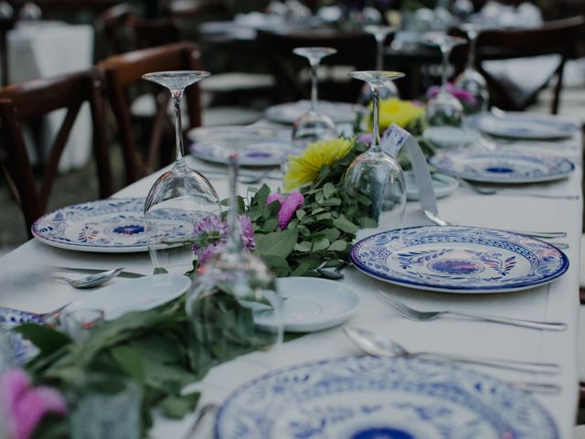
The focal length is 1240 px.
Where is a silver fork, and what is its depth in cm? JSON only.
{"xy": [476, 316], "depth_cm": 131.9}
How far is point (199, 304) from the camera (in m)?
1.177
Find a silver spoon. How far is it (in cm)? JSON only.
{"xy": [400, 350], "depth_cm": 123.0}
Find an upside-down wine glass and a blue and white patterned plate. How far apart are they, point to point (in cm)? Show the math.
Upside-down wine glass: at (235, 298), depth ≈ 118.8 cm
Blue and white patterned plate: at (459, 259), depth ≈ 151.3 cm
Gap across the image ≈ 26.1 cm
Depth gap = 151.3 - 118.8 = 32.5 cm
Straight-line distance = √(gap across the image² + depth gap²) = √(26.1² + 32.5²) = 41.7 cm
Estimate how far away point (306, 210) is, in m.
1.607
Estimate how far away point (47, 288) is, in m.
1.444
